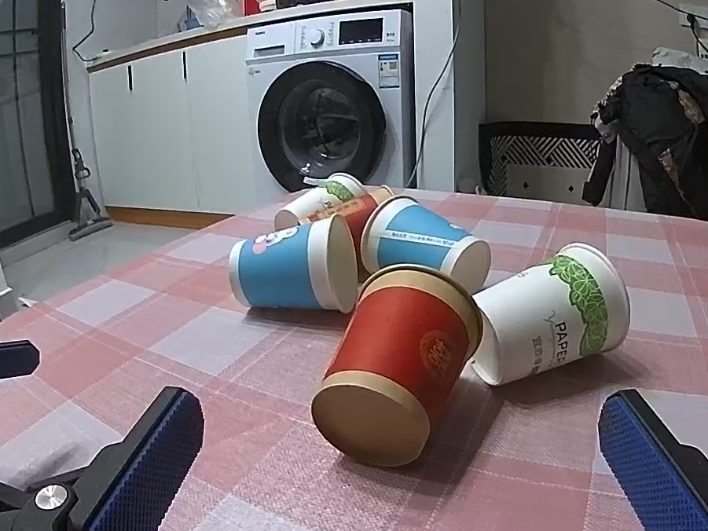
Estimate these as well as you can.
Is the red paper cup at pixel (411,336) more than 1 inch wide? Answer: yes
Where the red paper cup at pixel (411,336) currently is, that's where the washing machine at pixel (328,81) should go; what's the move in the camera's left/right, up/down and forward/back directions? Report lengths in inches. Answer: 9.5 inches to the right, 24.7 inches down and 50.3 inches back
does moving the blue cup at pixel (306,265) to the washing machine at pixel (328,81) mean bringing it closer to the camera or farther from the camera? Answer: farther
